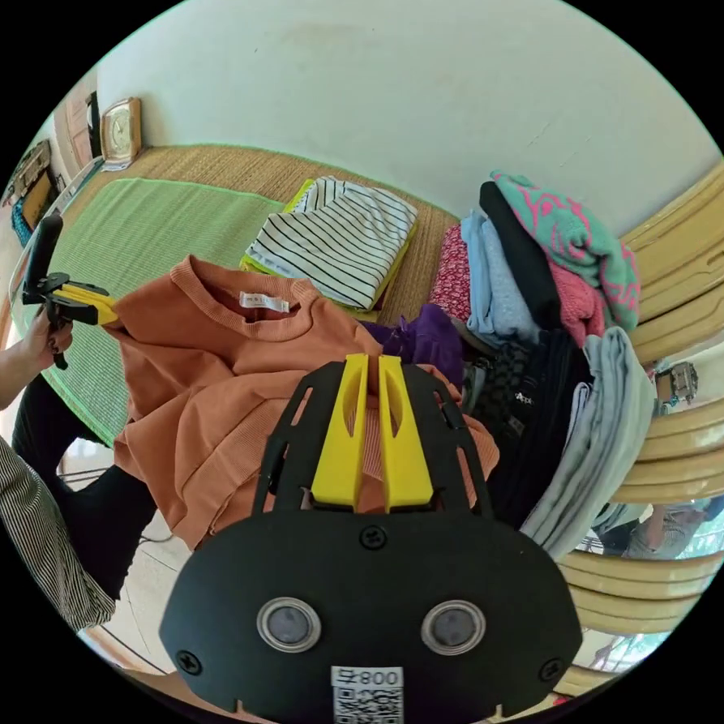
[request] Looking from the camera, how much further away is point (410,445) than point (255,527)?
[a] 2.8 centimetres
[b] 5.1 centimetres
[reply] [a] 2.8 centimetres
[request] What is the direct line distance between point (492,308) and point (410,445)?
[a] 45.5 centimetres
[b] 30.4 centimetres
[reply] [a] 45.5 centimetres
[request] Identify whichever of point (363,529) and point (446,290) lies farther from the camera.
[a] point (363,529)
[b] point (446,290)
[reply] [b] point (446,290)
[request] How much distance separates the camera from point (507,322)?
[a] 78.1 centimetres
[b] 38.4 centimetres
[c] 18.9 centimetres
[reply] [b] 38.4 centimetres
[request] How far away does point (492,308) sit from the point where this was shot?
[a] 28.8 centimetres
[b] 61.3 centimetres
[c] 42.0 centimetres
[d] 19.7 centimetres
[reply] [c] 42.0 centimetres
